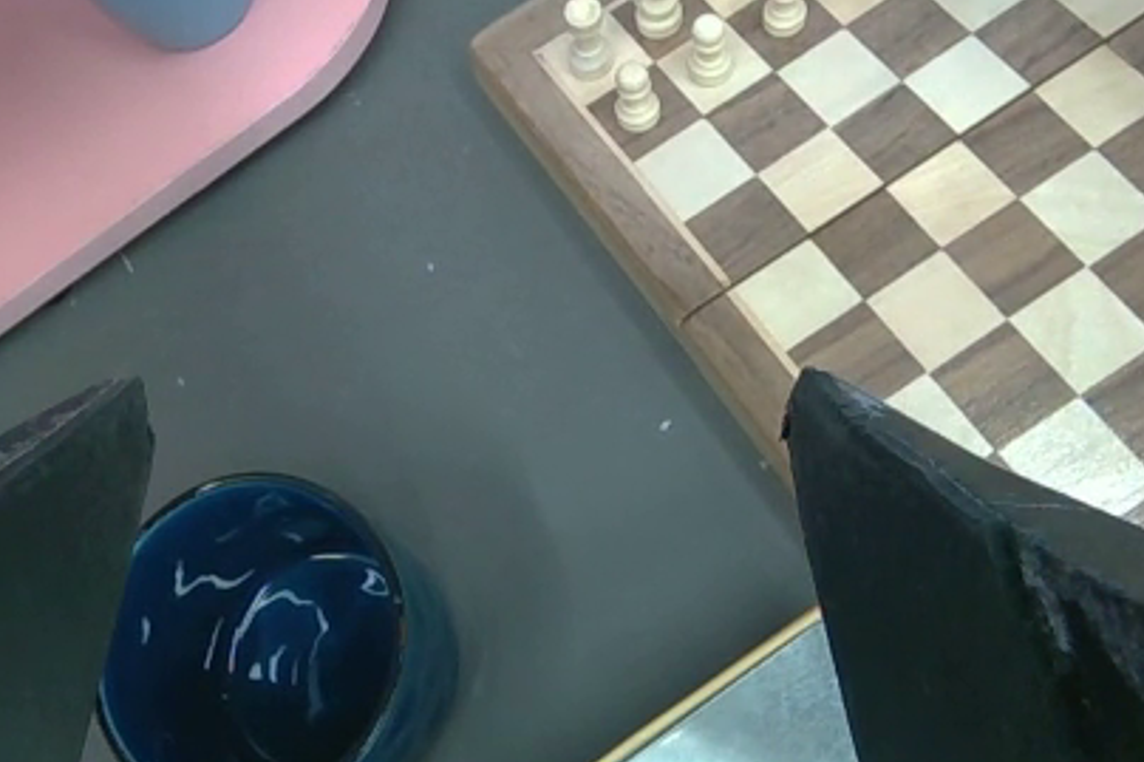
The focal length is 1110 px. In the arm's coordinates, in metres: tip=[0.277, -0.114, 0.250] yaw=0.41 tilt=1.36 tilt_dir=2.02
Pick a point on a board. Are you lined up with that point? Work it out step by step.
Board: pixel (986, 196)
Spot straight below the gripper: (618, 658)
Error right in the picture ≈ 0.131 m
Error up in the picture ≈ 0.134 m
Picture right, in the arm's axes = (cos(yaw), sin(yaw)) = (cos(0.41), sin(0.41)) = (0.917, 0.399)
Picture up, in the arm's axes = (-sin(yaw), cos(yaw)) = (-0.399, 0.917)
Move = error right × picture right + error up × picture up = 0.131 × (0.917, 0.399) + 0.134 × (-0.399, 0.917) = (0.067, 0.175) m
Target = tip + move = (0.277, -0.114) + (0.067, 0.175) = (0.344, 0.061) m
Length of the move = √(0.067² + 0.175²) = 0.187 m
Lined up (within 0.02 m)? 0.187 ≥ 0.02, so no
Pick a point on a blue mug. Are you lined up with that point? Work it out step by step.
Blue mug: pixel (281, 655)
Spot straight below the gripper: (618, 658)
Error right in the picture ≈ -0.108 m
Error up in the picture ≈ 0.002 m
Picture right, in the arm's axes = (cos(yaw), sin(yaw)) = (cos(0.41), sin(0.41)) = (0.917, 0.399)
Picture up, in the arm's axes = (-sin(yaw), cos(yaw)) = (-0.399, 0.917)
Move = error right × picture right + error up × picture up = -0.108 × (0.917, 0.399) + 0.002 × (-0.399, 0.917) = (-0.100, -0.041) m
Target = tip + move = (0.277, -0.114) + (-0.100, -0.041) = (0.177, -0.155) m
Length of the move = √((-0.100)² + (-0.041)²) = 0.108 m
Lined up (within 0.02 m)? 0.108 ≥ 0.02, so no
